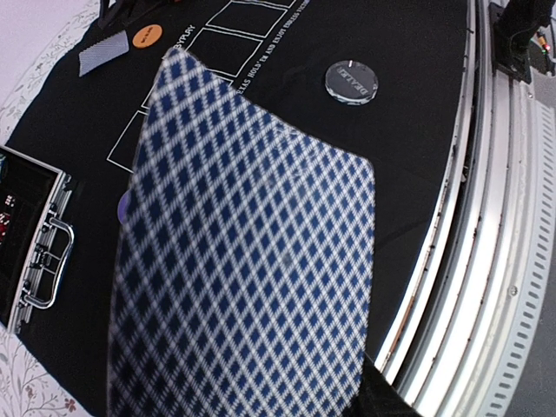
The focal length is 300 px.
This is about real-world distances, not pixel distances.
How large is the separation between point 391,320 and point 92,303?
11.51 inches

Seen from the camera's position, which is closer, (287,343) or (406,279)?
(287,343)

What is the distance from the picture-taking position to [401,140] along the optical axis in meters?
0.282

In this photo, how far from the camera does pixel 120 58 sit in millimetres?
358

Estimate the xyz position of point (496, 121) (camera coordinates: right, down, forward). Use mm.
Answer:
(270, -102, 283)

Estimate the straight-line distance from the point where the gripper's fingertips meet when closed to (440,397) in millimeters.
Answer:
228

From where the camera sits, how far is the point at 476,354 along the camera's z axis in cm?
21.2

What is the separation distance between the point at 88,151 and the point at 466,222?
17.09 inches

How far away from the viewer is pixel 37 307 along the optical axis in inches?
10.13

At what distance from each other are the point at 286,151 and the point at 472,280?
0.268 m

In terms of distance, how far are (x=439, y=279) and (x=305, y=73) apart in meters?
0.262

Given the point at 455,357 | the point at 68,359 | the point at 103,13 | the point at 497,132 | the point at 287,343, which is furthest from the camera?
the point at 103,13

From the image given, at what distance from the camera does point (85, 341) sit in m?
0.244

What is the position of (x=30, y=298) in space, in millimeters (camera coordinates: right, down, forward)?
(-272, 104, 239)

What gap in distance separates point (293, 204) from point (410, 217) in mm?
233

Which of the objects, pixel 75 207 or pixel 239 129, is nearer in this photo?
pixel 239 129

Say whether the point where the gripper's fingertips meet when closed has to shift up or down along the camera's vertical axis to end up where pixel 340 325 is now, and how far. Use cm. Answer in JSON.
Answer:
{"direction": "up", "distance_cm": 2.4}

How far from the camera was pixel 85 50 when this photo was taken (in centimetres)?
35.0

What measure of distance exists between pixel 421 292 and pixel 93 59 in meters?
0.516

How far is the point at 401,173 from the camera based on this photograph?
0.891ft

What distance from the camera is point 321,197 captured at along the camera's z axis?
65 mm

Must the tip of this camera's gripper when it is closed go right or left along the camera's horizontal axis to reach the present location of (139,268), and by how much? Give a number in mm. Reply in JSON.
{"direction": "left", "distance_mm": 22}

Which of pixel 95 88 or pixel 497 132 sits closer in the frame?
pixel 497 132

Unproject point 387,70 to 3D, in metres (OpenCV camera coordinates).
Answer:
(0.132, -0.159, 0.312)

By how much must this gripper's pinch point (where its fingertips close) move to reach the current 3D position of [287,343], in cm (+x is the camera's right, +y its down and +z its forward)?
(0.2, -2.5, -4.0)

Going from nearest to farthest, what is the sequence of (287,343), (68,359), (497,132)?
(287,343) → (68,359) → (497,132)

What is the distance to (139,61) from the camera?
0.351m
